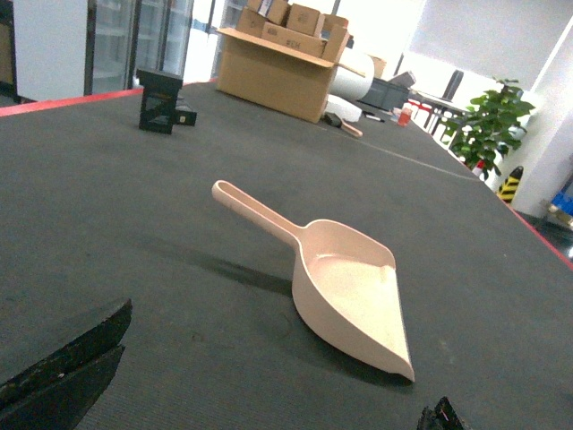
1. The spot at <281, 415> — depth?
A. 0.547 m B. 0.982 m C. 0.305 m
C
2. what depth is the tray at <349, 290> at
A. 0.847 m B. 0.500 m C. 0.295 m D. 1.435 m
B
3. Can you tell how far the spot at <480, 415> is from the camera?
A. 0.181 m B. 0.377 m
B
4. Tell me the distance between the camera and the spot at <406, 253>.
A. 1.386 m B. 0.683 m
B
